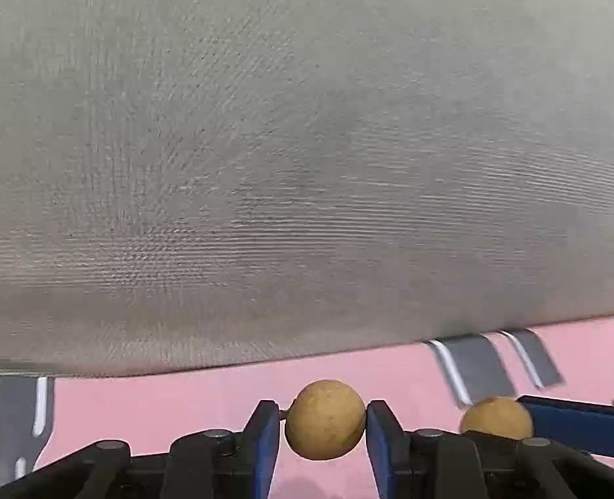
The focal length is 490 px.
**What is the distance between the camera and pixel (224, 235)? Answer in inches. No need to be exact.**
9 inches

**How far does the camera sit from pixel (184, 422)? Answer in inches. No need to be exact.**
9 inches

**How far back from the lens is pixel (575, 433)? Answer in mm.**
150 millimetres

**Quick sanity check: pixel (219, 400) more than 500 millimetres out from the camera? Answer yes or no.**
no

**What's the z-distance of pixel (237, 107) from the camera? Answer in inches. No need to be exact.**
8 inches

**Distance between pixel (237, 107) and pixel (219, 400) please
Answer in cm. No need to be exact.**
15 centimetres

